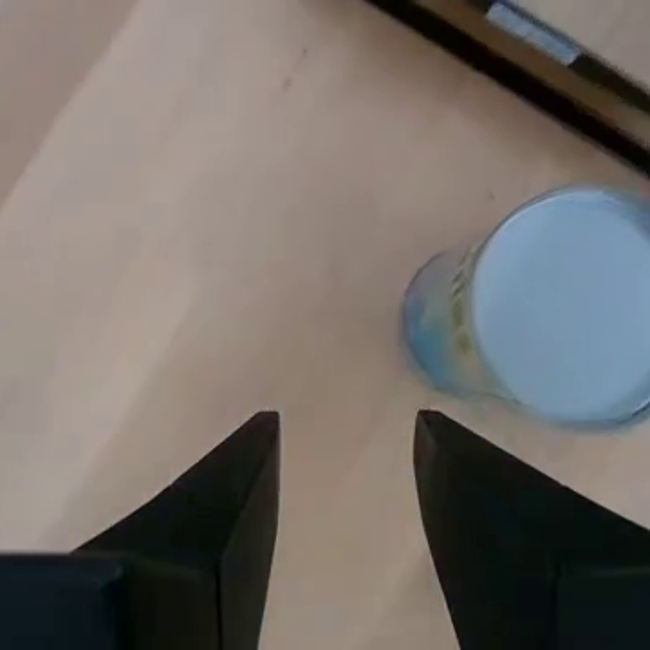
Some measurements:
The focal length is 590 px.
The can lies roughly 0.081 meters from the fingertips.
